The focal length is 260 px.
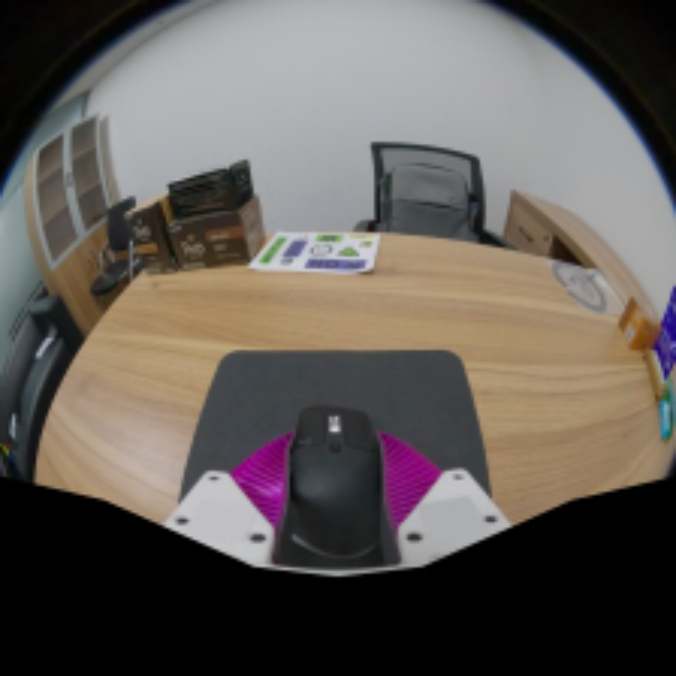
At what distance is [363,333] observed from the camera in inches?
11.64

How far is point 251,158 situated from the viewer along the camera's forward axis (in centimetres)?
128.0

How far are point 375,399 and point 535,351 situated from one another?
0.709 feet

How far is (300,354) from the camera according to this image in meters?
0.275

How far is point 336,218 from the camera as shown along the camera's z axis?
154.8 cm

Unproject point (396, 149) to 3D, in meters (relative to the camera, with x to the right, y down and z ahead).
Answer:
(0.211, -0.678, 0.760)

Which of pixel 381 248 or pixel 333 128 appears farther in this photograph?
pixel 333 128

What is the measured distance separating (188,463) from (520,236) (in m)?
1.324

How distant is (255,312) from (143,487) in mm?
255

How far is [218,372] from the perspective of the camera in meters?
0.260

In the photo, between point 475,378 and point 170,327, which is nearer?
point 475,378

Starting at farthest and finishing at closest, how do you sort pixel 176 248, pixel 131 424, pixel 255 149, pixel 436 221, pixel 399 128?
pixel 255 149, pixel 399 128, pixel 436 221, pixel 176 248, pixel 131 424

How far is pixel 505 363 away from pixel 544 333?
10.4 cm

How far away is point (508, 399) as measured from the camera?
0.222 meters

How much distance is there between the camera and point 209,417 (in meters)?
0.223

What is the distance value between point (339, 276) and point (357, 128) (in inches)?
51.11

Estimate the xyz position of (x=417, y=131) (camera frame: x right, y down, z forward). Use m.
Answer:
(0.440, -1.137, 1.071)

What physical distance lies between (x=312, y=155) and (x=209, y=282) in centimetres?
129.9

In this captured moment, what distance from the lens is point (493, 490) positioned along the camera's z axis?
6.44 inches

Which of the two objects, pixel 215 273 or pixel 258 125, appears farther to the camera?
pixel 258 125

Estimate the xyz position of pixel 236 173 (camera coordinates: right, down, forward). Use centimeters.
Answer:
(-15.2, -24.5, 31.9)

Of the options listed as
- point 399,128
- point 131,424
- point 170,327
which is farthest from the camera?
point 399,128

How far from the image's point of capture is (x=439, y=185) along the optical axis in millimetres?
703
